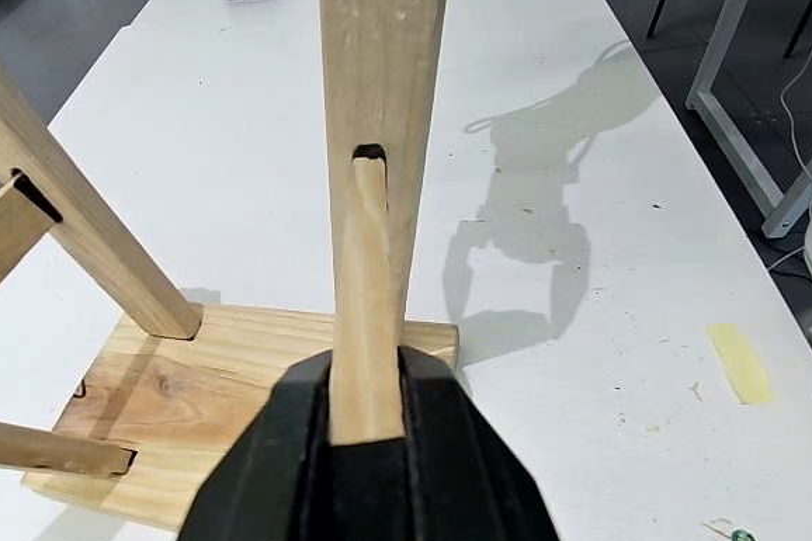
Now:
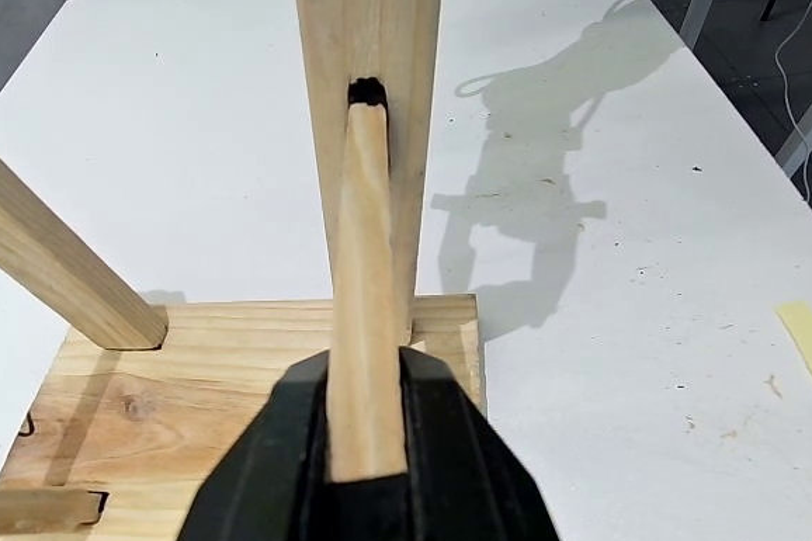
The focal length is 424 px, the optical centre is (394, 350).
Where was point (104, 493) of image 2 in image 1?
[134, 451]
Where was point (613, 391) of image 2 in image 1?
[561, 389]
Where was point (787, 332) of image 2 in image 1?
[715, 348]
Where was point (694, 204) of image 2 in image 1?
[652, 236]
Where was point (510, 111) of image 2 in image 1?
[503, 148]
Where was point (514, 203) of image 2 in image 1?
[498, 228]
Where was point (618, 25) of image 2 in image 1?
[608, 75]
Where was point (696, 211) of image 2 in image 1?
[652, 242]
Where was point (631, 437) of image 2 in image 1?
[571, 427]
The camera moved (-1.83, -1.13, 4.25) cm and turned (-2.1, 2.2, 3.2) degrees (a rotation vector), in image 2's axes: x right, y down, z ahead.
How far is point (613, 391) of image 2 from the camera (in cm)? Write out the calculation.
In image 1: (561, 389)
Lens distortion: small
With the camera's turn undone = (561, 389) rotated by (2.1, -2.2, -3.2) degrees = (544, 364)
Parallax in x = 544 - 613 = -69 px
Pixels from centre = 544 - 394 = 150 px
Depth = (focal length * move right - pixels from centre * move ahead) / parallax = (424 * (-1.83) - 150 * 4.25) / (-69) = (-775.92 - 637.5) / (-69) = -1413.42 / (-69) = 20.5 cm
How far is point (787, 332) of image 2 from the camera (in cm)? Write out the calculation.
In image 1: (715, 348)
Lens distortion: small
With the camera's turn undone = (715, 348) rotated by (2.1, -2.2, -3.2) degrees = (690, 316)
Parallax in x = 690 - 787 = -97 px
Pixels from centre = 690 - 394 = 296 px
Depth = (focal length * move right - pixels from centre * move ahead) / parallax = (424 * (-1.83) - 296 * 4.25) / (-97) = (-775.92 - 1258) / (-97) = -2033.92 / (-97) = 21.0 cm
